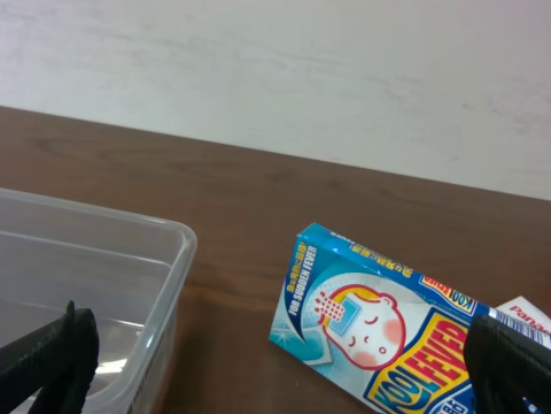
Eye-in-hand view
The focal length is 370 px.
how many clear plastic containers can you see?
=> there is one clear plastic container.
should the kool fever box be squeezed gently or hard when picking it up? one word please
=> gently
please estimate depth for the blue box at (388, 328)
Measure in cm.
=> 23.3 cm
What distance separates the blue box at (388, 328) from the point at (389, 55)? Measure in cm.
=> 40.6 cm
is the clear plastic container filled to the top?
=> no, it looks empty
